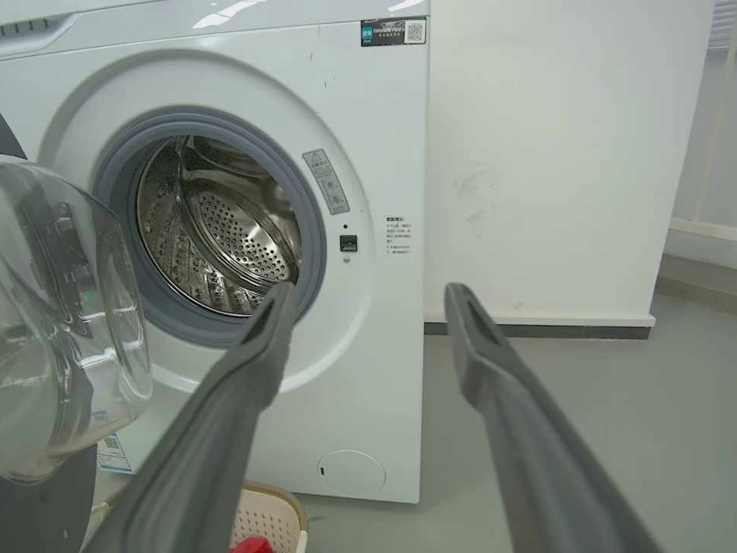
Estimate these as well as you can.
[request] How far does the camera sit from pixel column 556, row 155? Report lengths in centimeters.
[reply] 95.5cm
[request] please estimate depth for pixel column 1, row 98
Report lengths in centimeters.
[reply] 44.5cm
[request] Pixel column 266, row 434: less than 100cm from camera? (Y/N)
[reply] Y
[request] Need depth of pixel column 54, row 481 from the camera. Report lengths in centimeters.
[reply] 26.5cm
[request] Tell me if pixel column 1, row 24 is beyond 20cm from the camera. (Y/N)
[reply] Y
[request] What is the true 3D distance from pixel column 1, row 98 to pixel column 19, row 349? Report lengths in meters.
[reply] 0.415m
